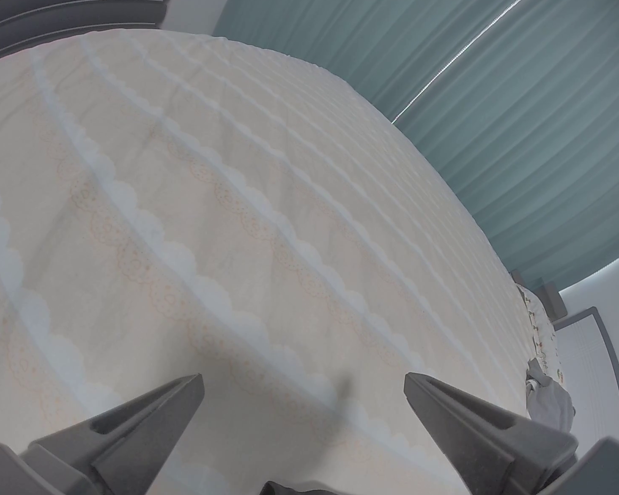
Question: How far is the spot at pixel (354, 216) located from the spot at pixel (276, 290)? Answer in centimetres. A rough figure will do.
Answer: 14

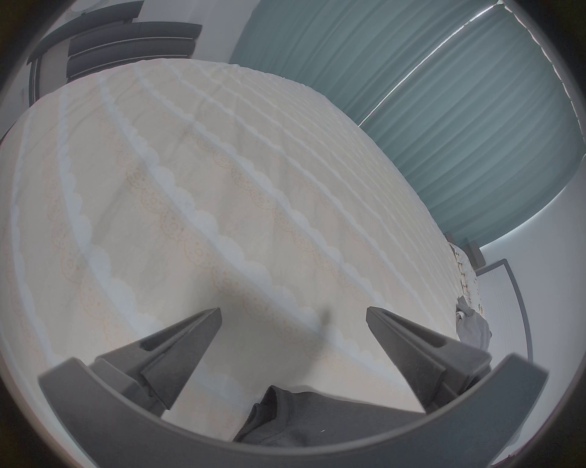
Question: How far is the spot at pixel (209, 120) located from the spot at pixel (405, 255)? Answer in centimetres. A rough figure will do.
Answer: 42

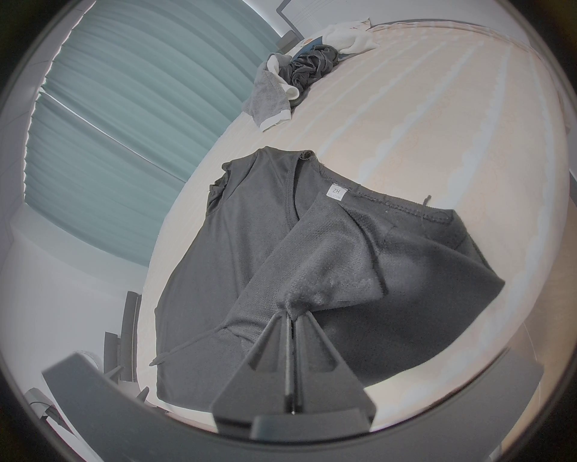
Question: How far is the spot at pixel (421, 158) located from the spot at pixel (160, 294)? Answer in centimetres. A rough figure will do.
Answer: 71

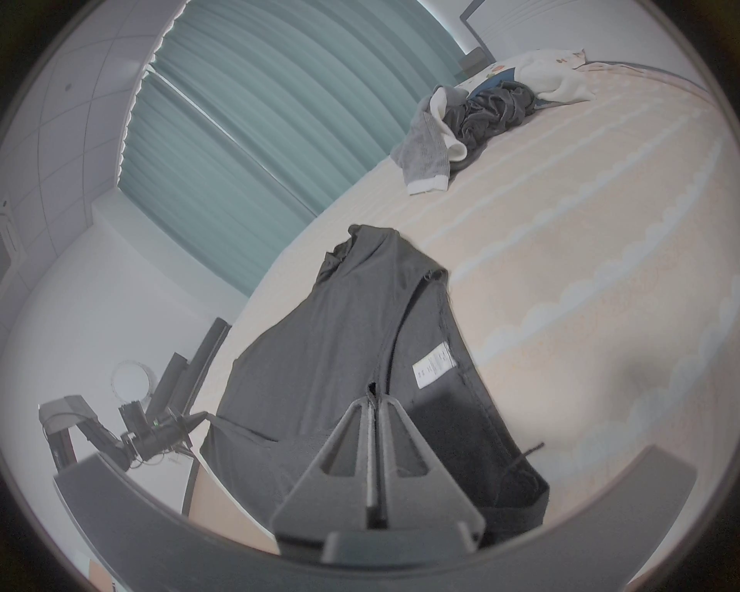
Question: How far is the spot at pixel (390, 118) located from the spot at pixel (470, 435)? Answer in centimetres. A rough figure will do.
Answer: 170

